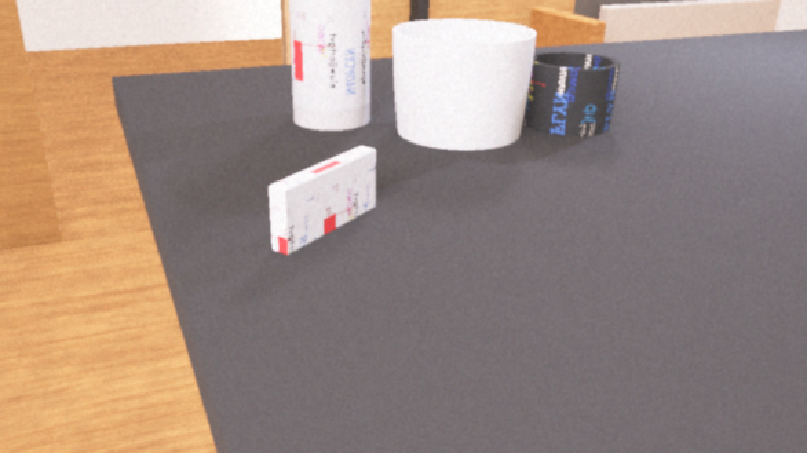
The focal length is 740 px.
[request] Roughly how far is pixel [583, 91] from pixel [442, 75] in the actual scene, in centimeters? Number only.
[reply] 10.8
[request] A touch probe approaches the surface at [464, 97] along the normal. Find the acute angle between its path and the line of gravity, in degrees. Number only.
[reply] 86
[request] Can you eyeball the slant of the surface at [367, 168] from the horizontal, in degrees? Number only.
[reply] 90
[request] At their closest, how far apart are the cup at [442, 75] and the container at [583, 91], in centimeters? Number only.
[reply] 0.6
